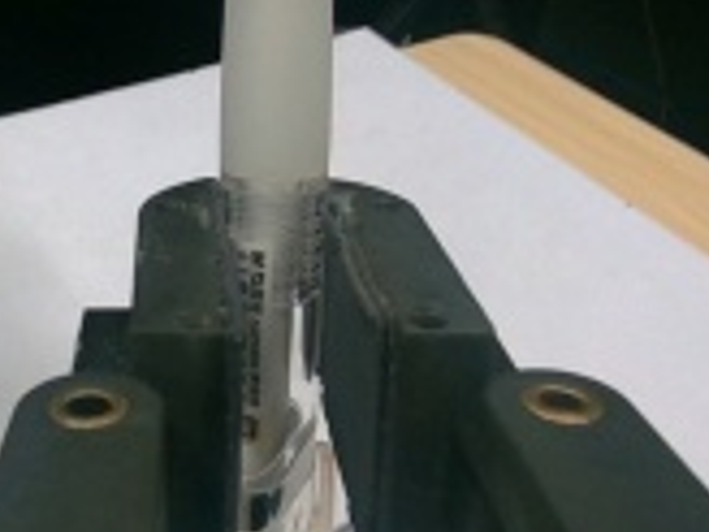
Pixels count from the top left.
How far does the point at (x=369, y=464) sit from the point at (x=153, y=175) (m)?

0.361 m

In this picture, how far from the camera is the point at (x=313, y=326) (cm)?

9.8 cm

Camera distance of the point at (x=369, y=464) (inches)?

3.3 in

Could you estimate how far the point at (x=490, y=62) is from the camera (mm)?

585 mm

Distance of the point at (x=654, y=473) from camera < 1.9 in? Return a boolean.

false

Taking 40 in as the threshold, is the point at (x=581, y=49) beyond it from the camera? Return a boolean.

true

